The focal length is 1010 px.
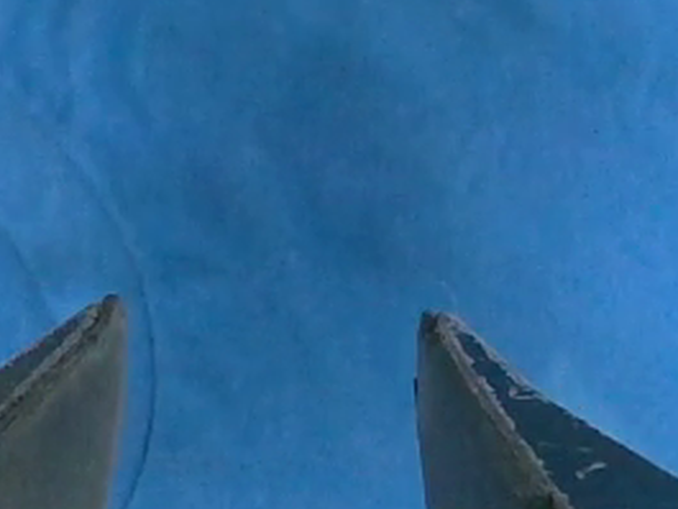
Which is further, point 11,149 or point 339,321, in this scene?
point 339,321

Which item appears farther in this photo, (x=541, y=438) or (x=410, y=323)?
(x=410, y=323)

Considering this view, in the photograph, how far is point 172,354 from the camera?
0.245 m

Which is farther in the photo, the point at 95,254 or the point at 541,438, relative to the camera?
the point at 95,254

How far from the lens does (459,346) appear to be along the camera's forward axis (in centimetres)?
12.8

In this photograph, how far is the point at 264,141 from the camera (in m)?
0.233

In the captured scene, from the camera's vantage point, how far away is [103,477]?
0.134 m

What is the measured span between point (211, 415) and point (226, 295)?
32 mm

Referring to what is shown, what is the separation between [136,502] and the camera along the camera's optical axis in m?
0.255

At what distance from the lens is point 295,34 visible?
0.742 feet

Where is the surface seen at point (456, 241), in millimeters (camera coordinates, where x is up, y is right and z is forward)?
(3, 29, 253)

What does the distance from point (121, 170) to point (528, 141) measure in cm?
9.9

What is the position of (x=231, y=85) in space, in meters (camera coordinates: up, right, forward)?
(0.039, -0.025, 0.227)

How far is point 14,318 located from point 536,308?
5.16 inches

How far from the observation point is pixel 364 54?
232 mm

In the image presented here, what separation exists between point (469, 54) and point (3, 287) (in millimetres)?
122

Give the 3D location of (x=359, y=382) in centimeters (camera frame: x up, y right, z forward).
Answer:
(-3.3, 0.5, 25.9)

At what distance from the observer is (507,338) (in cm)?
26.5

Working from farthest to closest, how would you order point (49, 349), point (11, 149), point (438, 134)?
point (438, 134), point (11, 149), point (49, 349)

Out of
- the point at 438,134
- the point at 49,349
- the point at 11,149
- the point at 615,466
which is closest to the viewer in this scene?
the point at 615,466

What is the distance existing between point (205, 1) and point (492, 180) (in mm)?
83

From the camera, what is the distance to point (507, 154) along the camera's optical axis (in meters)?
0.249

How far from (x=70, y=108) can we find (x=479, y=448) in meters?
0.150
